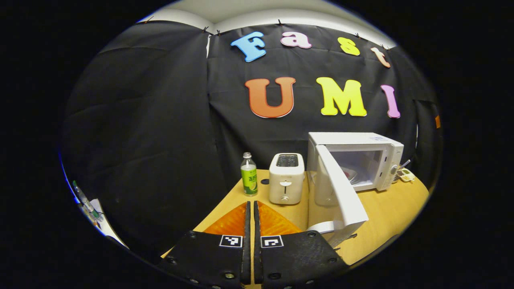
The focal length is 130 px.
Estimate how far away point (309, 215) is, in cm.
30.6
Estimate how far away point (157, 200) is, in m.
0.455
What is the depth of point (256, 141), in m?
0.733
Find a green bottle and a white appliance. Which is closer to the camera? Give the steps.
Green bottle: pixel (249, 167), depth ~ 43.0 cm
White appliance: pixel (286, 167), depth ~ 39.0 cm
Depths: 39.0 < 43.0
Closer: white appliance
